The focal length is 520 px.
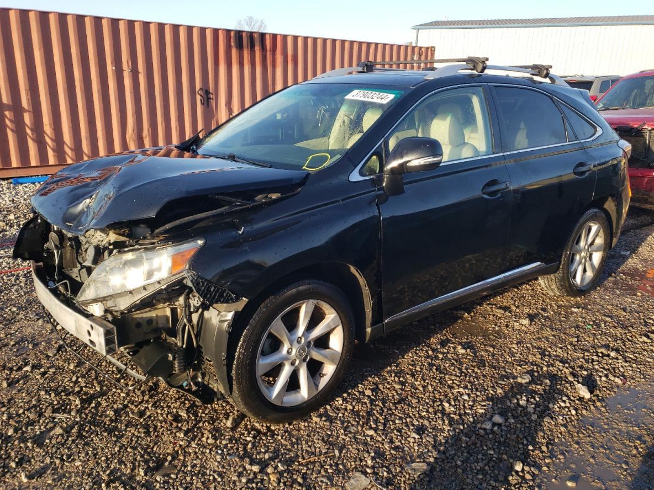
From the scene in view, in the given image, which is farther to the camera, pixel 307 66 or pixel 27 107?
pixel 307 66

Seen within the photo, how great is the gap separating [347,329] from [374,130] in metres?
1.17

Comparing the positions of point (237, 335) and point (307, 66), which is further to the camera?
point (307, 66)

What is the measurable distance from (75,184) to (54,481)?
1520 mm

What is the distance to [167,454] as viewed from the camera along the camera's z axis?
8.50 ft

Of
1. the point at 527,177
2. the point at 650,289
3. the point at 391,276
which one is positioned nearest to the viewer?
the point at 391,276

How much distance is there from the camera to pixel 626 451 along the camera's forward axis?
8.74ft

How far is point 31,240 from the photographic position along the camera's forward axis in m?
3.28

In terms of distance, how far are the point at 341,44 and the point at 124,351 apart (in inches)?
437

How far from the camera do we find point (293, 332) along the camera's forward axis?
2741 millimetres

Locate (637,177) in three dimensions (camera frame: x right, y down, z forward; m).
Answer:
(4.12, -0.90, 6.89)

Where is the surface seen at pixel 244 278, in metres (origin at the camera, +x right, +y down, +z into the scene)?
(-0.38, 0.16, 2.43)

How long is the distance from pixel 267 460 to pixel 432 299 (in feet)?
4.76

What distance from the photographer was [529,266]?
159 inches

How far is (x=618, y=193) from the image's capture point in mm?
4586

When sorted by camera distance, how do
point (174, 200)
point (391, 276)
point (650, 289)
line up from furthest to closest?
1. point (650, 289)
2. point (391, 276)
3. point (174, 200)

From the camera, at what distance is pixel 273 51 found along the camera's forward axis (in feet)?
36.5

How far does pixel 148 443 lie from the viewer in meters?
2.66

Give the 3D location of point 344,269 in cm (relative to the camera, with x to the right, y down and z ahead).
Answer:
(10, 13, 289)

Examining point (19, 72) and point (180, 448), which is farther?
point (19, 72)

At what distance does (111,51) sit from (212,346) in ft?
27.2

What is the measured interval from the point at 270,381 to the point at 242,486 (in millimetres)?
642

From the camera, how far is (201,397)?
104 inches
